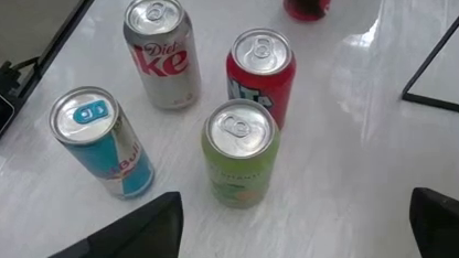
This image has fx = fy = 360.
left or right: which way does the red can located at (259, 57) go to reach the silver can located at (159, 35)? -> left
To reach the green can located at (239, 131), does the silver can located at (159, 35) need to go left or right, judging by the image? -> right
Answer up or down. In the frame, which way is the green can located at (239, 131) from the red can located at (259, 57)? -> down
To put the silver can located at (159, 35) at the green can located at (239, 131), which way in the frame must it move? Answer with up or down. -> down
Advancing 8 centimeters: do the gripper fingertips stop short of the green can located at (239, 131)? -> yes
